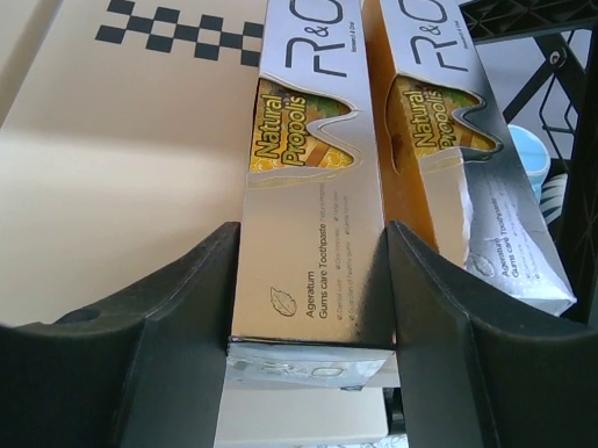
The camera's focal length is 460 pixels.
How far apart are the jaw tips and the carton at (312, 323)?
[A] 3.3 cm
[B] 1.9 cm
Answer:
A
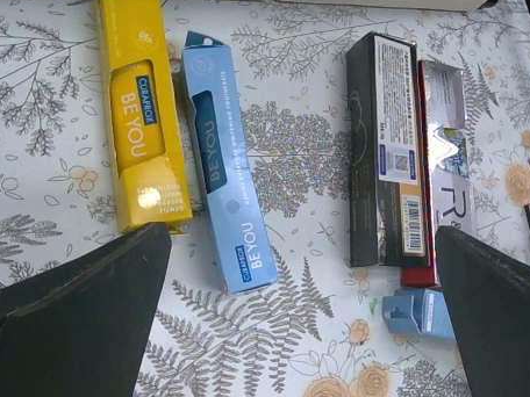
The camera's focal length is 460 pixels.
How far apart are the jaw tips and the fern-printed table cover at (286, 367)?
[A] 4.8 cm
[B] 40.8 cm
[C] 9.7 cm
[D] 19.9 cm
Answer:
D
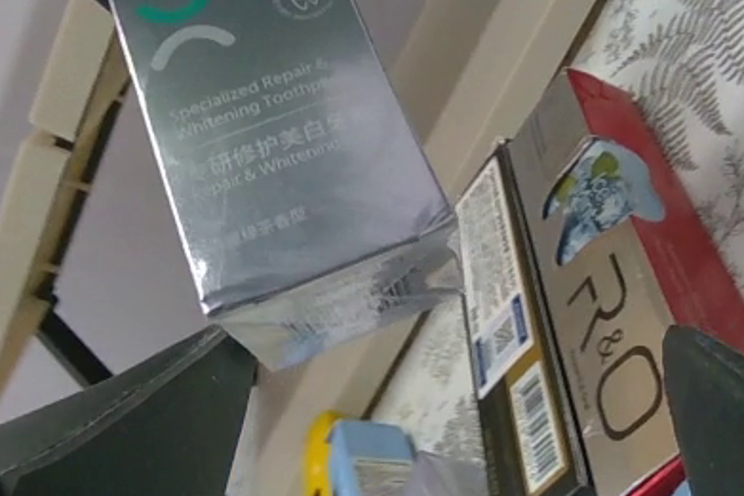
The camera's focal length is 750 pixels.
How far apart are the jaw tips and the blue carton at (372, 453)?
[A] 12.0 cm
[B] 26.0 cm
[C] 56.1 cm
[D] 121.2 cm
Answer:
B
